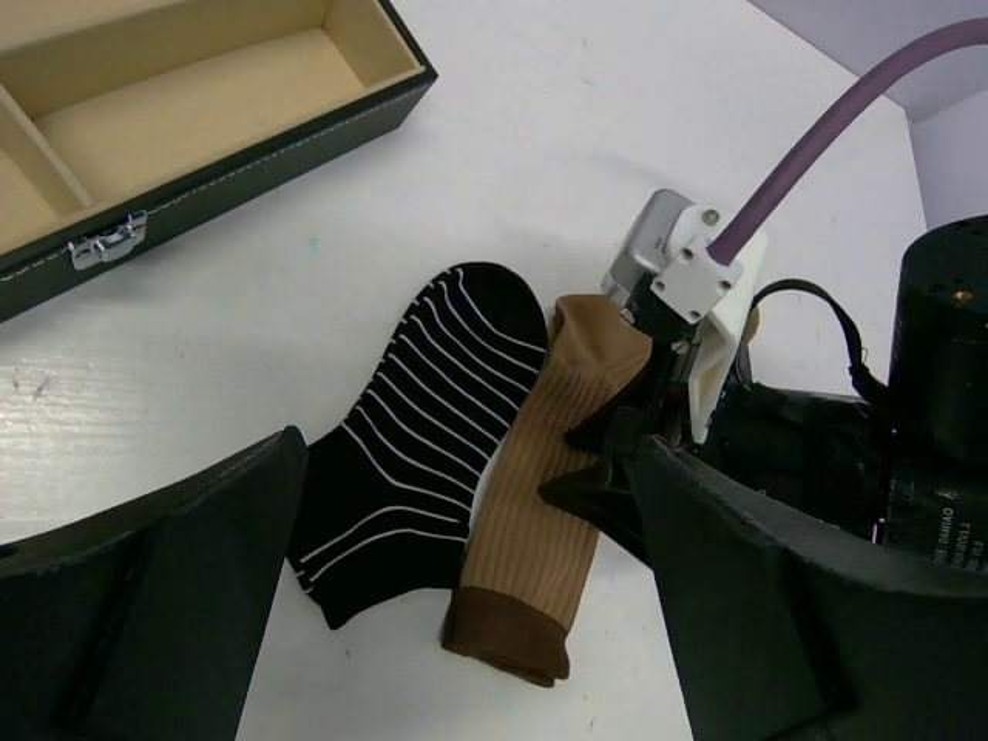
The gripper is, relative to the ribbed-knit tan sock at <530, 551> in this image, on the left.
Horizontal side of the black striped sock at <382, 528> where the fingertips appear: right
